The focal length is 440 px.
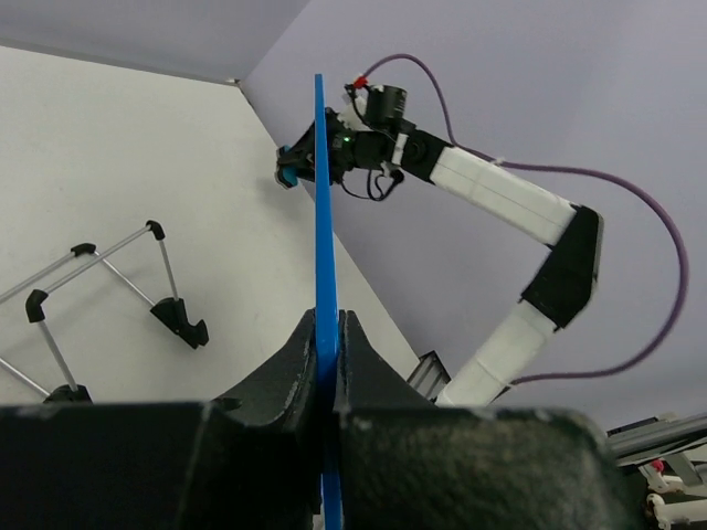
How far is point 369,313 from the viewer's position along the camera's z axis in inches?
33.54

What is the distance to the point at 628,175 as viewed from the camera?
0.694 m

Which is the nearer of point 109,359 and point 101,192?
point 109,359

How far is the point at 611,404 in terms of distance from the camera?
788 mm

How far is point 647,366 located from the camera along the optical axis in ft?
2.443

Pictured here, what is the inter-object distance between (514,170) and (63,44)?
74.5 cm

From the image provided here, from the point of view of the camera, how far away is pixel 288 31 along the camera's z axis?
2.951 feet

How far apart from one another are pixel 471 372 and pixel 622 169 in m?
0.432

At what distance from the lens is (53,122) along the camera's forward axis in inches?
21.31

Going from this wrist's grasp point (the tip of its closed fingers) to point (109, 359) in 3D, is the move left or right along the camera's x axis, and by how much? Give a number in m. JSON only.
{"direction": "left", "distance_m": 0.243}

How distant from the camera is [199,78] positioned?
0.880 meters

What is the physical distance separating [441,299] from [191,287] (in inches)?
20.20

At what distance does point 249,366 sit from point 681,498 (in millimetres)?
1381

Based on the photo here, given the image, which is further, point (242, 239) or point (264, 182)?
point (264, 182)

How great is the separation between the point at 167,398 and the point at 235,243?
10.79 inches

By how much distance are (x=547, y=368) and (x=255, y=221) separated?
60.6cm

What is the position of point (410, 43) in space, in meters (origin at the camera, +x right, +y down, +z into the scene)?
(0.110, -0.419, 0.798)

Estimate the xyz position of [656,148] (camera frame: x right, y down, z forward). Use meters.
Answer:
(0.476, -0.189, 0.668)

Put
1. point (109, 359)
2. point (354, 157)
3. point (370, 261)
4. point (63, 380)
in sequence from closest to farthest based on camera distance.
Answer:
point (63, 380) < point (109, 359) < point (354, 157) < point (370, 261)

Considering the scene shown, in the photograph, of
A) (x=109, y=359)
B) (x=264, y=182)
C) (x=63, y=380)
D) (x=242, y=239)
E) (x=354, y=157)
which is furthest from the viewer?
(x=264, y=182)

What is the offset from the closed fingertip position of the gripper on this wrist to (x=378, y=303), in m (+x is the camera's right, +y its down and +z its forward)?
(0.061, 0.051, 0.748)

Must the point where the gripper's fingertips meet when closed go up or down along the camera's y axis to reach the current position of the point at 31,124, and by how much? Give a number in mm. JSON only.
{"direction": "up", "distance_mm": 192}

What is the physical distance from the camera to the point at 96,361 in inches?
17.02

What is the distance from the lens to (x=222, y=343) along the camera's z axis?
557 mm

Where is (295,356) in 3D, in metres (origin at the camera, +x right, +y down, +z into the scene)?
(-0.013, 0.020, 0.100)

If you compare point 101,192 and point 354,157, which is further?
point 354,157

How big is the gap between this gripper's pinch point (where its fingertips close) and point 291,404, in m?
0.077
